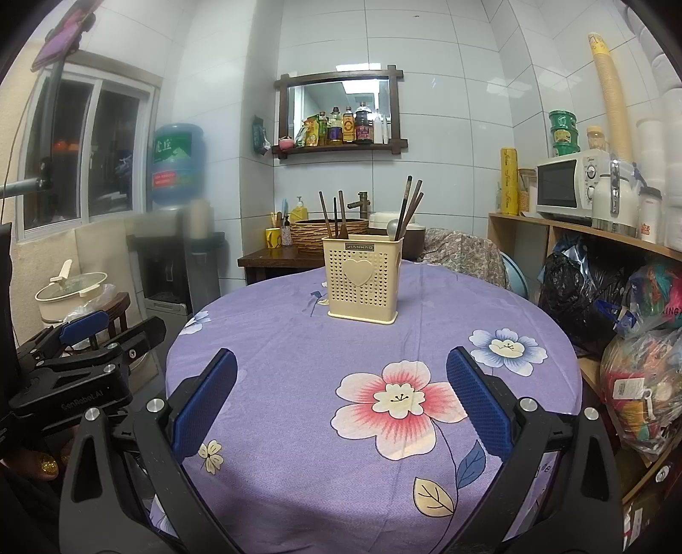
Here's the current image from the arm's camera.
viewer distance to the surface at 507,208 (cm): 113.0
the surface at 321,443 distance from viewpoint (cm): 22.0
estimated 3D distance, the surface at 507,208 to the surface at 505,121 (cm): 60.8
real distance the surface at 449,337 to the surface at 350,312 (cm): 19.4
